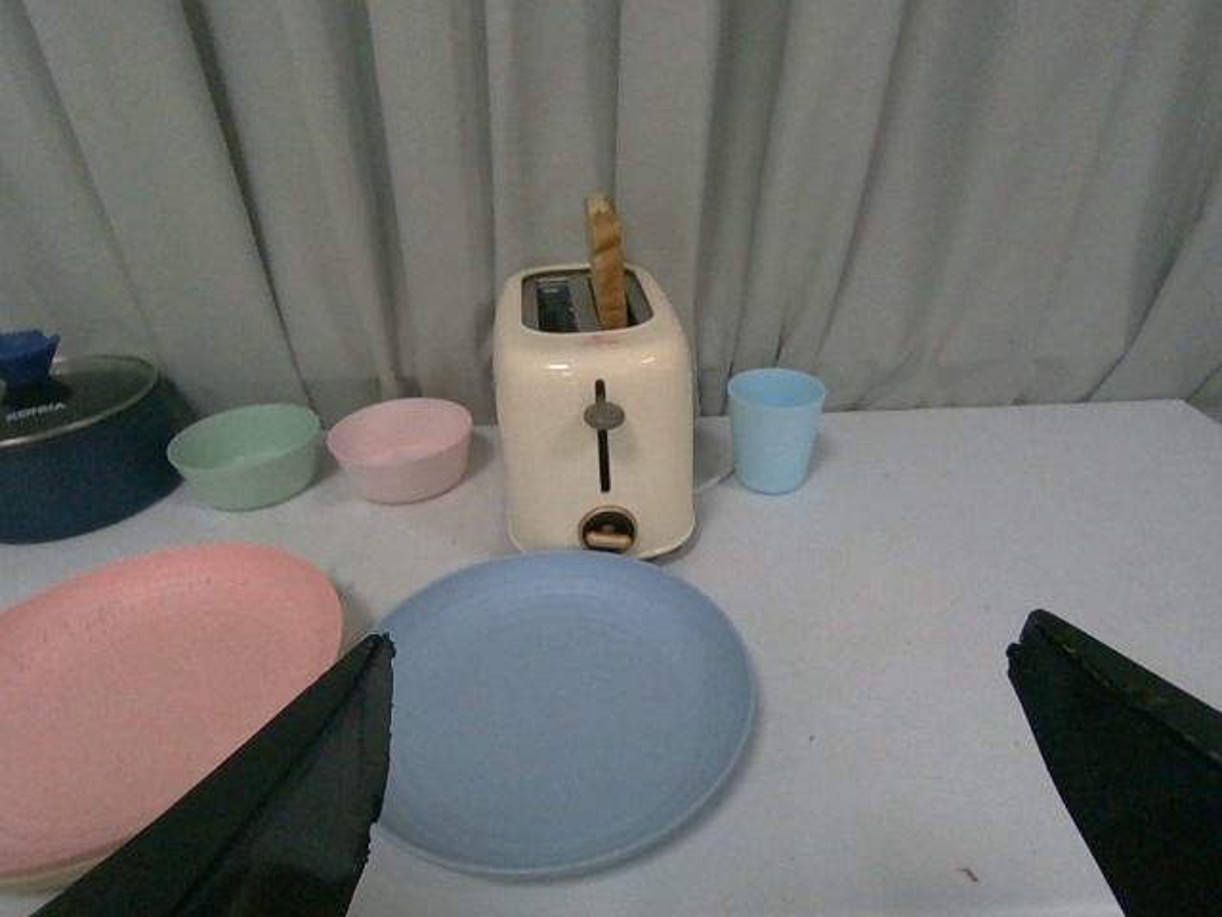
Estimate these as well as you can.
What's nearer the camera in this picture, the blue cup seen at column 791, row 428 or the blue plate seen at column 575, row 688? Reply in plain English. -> Of the two, the blue cup seen at column 791, row 428 and the blue plate seen at column 575, row 688, the one nearest the camera is the blue plate.
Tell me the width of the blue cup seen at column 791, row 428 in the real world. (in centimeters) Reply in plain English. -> Edge to edge, the blue cup seen at column 791, row 428 spans 6.4 centimeters.
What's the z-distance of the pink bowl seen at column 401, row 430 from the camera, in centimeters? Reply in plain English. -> The pink bowl seen at column 401, row 430 lies at roughly 67.5 centimeters from the camera.
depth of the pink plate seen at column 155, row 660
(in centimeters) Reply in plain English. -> From the viewpoint of this photo, the pink plate seen at column 155, row 660 is 46.4 centimeters away.
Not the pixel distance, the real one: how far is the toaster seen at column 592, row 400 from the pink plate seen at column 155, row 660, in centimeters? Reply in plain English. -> The Euclidean distance from the toaster seen at column 592, row 400 to the pink plate seen at column 155, row 660 measures 31.3 centimeters.
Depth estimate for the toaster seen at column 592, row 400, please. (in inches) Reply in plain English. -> The distance between the lens and the toaster seen at column 592, row 400 is 18.3 inches.
